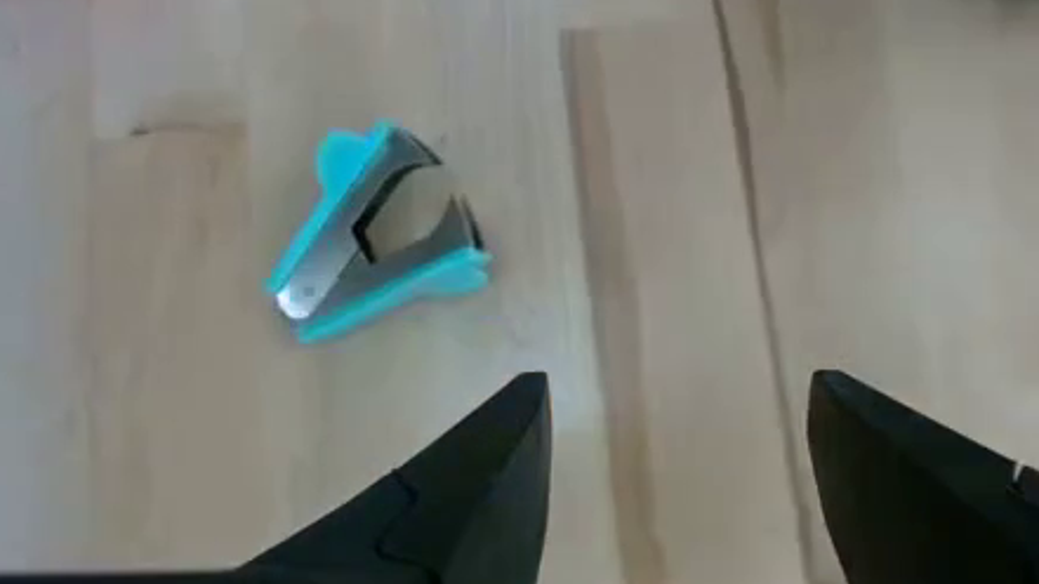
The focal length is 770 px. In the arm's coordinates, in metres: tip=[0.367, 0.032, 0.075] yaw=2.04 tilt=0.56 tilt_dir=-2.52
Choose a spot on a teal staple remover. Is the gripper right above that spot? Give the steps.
Teal staple remover: at (338, 286)
Where the gripper would land: (699, 424)
Error right in the picture ≈ -0.088 m
Error up in the picture ≈ 0.032 m
Picture right, in the arm's axes = (cos(yaw), sin(yaw)) = (cos(2.04), sin(2.04)) = (-0.452, 0.892)
Picture up, in the arm's axes = (-sin(yaw), cos(yaw)) = (-0.892, -0.452)
Move = error right × picture right + error up × picture up = -0.088 × (-0.452, 0.892) + 0.032 × (-0.892, -0.452) = (0.011, -0.093) m
Goal = tip + move = (0.367, 0.032) + (0.011, -0.093) = (0.378, -0.061) m
Length of the move = √(0.011² + (-0.093)²) = 0.094 m
Lined up (within 0.02 m)? 0.094 ≥ 0.02, so no
